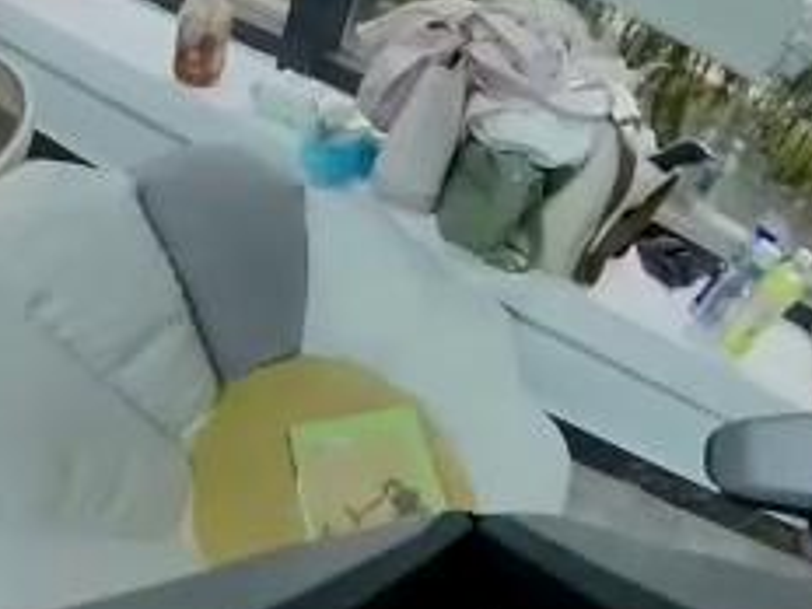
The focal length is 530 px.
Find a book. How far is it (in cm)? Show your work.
Position in the image: (369, 470)
Endpoints: (299, 484), (433, 457)
Apparent span = sqrt((433 - 299)^2 + (484 - 457)^2) = 137 px
Actual span ≈ 16.1 cm
Depth = focal length * actual span / apparent span = 530 * 16.1 / 137 = 62.3 cm
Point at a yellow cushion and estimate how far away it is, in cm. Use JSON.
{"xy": [243, 460], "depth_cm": 60.3}
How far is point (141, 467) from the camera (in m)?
0.492
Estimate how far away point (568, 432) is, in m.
1.027
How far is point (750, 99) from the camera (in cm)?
101.3
